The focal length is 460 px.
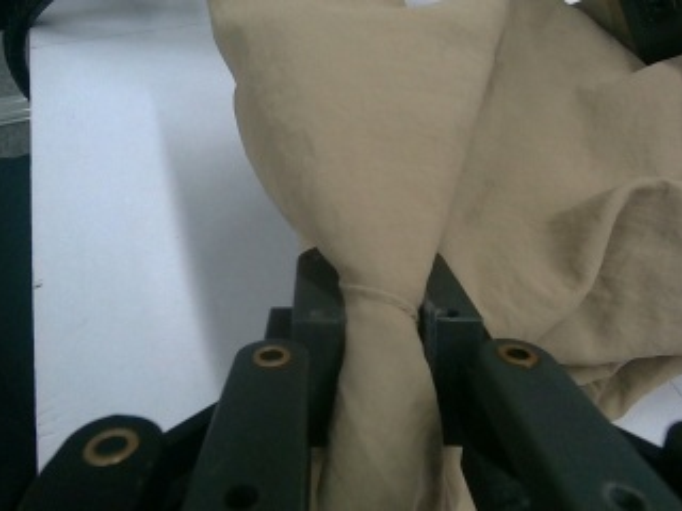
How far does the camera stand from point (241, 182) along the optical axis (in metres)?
0.198

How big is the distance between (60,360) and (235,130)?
0.122 m

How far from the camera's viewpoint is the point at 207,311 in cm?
16.4

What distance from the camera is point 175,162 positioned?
200 mm

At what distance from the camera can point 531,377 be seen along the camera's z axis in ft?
0.219

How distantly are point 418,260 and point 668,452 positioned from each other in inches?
1.82

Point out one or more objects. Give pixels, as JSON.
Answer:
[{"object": "garment", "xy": [555, 192]}]

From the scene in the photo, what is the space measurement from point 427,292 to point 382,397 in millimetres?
22

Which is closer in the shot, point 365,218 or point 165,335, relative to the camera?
point 365,218

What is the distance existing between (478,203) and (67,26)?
243 mm

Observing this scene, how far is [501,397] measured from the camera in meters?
0.064

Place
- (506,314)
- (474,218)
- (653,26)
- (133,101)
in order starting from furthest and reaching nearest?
(133,101) → (653,26) → (474,218) → (506,314)

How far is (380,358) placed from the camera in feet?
0.254

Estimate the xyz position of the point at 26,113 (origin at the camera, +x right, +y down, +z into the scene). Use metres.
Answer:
(-0.787, -0.355, 1.121)

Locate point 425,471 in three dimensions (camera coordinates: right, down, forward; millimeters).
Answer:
(13, 34, 73)

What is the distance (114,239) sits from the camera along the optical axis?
0.578 ft

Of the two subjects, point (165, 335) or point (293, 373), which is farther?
point (165, 335)

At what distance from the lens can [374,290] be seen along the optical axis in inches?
3.34
